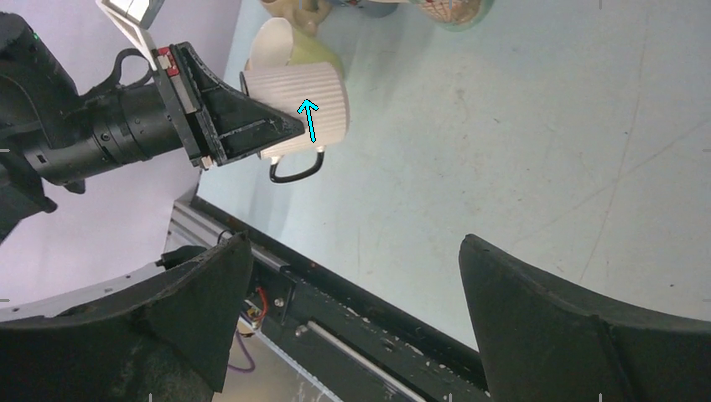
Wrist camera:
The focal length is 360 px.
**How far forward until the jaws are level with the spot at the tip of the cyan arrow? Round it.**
21 centimetres

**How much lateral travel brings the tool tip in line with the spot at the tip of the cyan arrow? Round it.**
left: 5 centimetres

